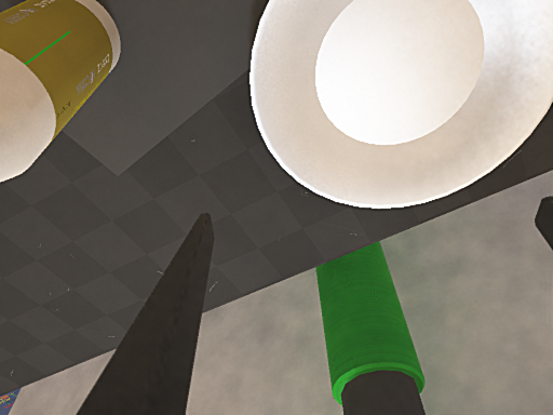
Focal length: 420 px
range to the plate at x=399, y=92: 0.243 metres
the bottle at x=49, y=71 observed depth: 0.155 metres
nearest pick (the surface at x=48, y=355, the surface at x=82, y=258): the surface at x=82, y=258
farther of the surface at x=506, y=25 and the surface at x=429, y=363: the surface at x=429, y=363
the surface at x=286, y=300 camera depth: 0.738 metres
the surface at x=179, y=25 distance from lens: 0.222 metres
